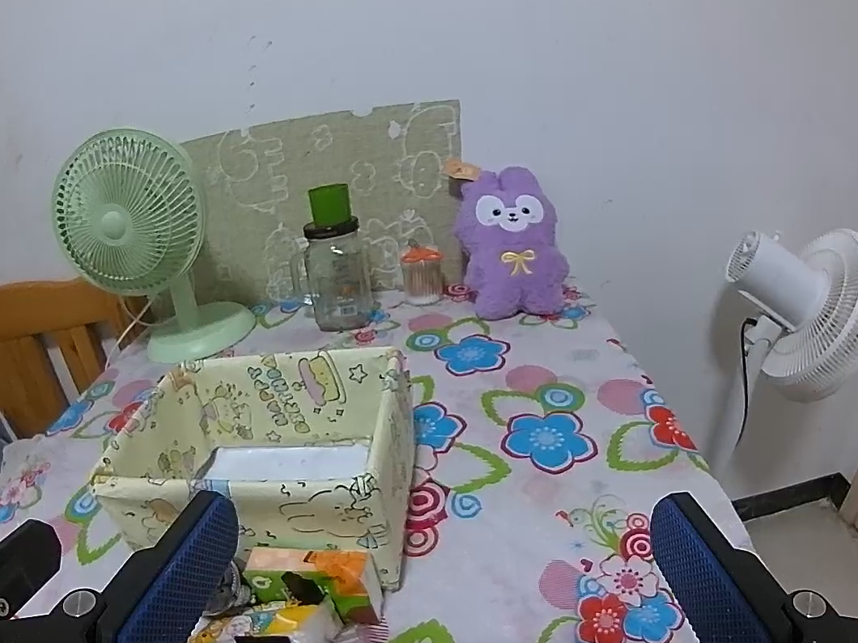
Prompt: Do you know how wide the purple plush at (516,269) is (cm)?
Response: Approximately 11.9cm.

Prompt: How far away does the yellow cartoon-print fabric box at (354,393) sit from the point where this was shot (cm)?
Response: Approximately 38.8cm.

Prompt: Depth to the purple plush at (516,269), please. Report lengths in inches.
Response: Approximately 24.4in.

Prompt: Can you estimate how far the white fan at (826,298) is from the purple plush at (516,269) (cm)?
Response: Approximately 47.9cm.

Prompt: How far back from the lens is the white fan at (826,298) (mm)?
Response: Approximately 576mm.

